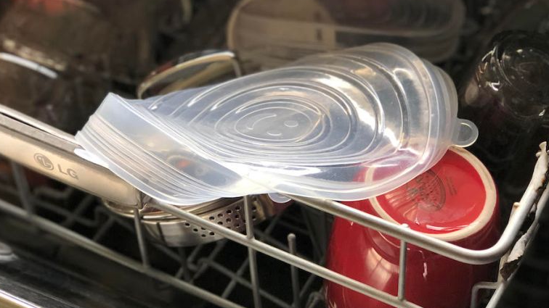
1. Estimate the distance from the camera to the clear silicone stretch lid @ column 285, row 129. Measure in m. Number only.
0.601
2. Quick one: depth of point column 395, row 208 (m)? Number only.
0.568
3. In this image, is point column 416, row 129 over 0.3 meters away from the camera? Answer yes or no.
Yes.
4. Find the depth of point column 476, row 1. Measure in m. Number only.
0.835
5. Q: distance between the clear silicone stretch lid @ column 285, row 129 and point column 123, row 190 (m)? Number only.
0.088
6. Find the distance between point column 123, row 190 and the camera. Measure in m. Number only.
0.584
